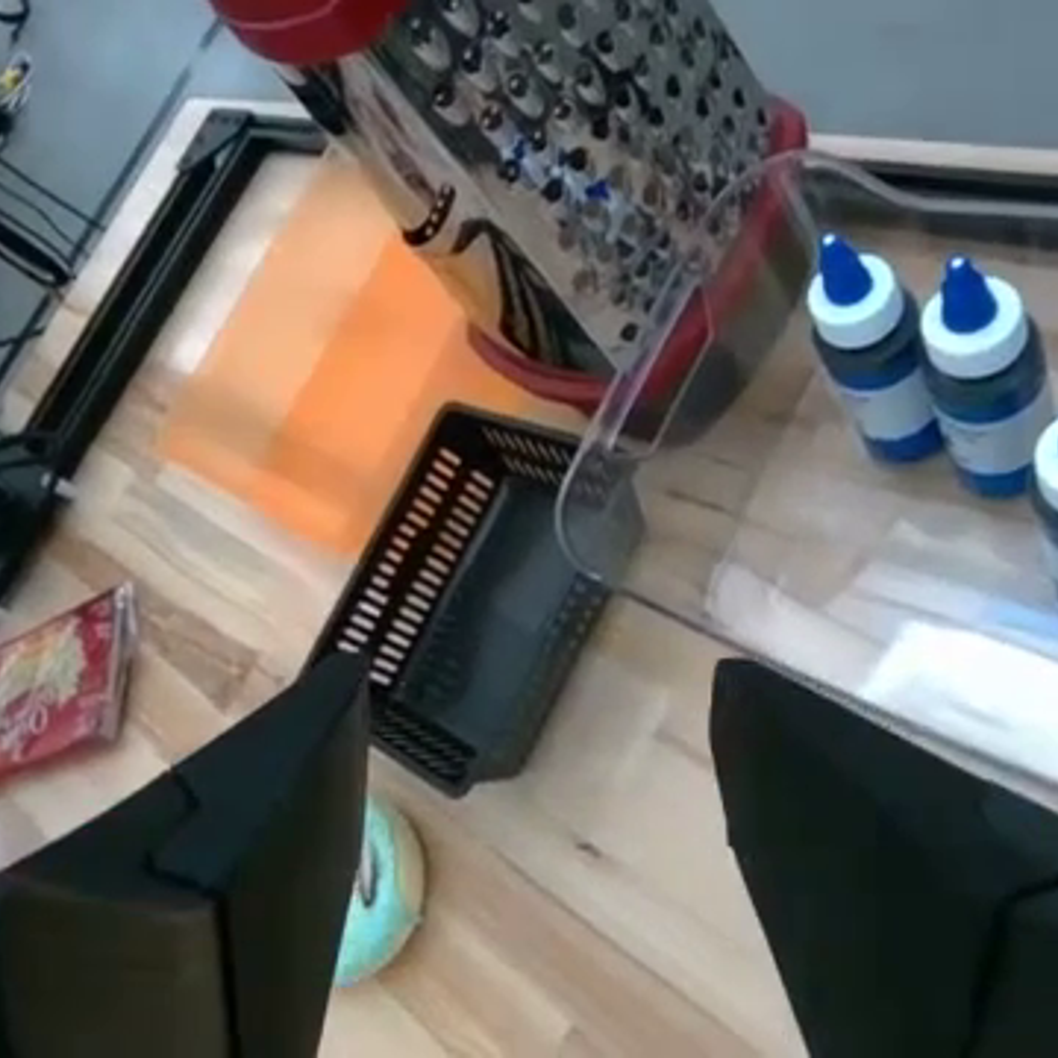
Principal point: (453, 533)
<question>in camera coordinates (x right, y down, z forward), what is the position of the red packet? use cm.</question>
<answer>(-27.2, 10.1, 63.1)</answer>
